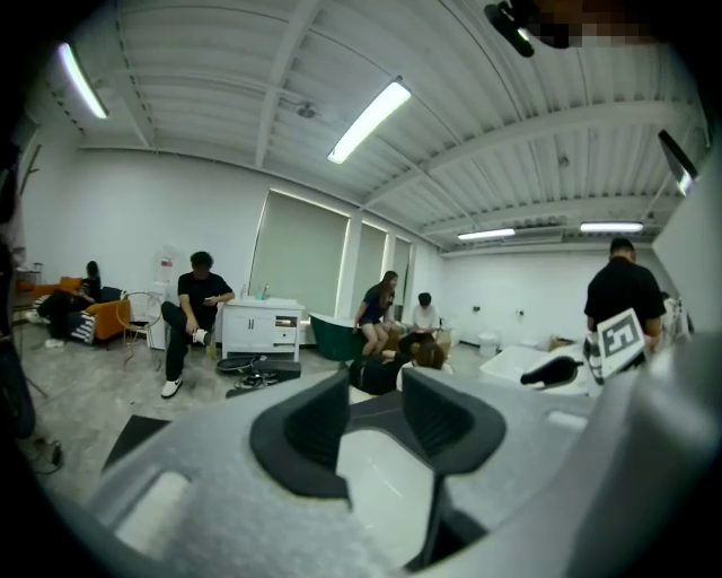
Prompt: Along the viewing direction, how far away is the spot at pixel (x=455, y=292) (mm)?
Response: That's 4539 mm.

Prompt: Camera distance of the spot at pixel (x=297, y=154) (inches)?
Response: I'd say 76 in.

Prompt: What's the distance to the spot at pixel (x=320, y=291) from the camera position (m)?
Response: Maybe 2.99 m.

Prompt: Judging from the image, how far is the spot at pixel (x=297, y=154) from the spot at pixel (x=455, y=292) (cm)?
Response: I get 477 cm.

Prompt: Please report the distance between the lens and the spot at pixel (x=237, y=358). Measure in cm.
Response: Approximately 158 cm.

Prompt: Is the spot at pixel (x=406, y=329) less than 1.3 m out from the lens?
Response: no

